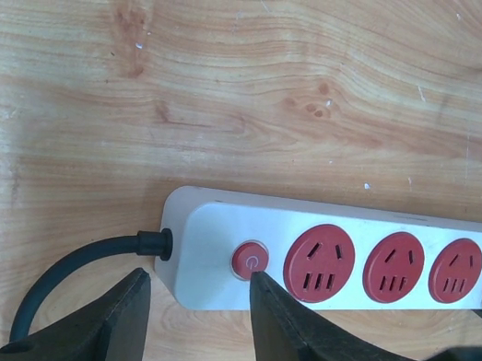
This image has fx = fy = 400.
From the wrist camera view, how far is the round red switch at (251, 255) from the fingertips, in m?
0.023 m.
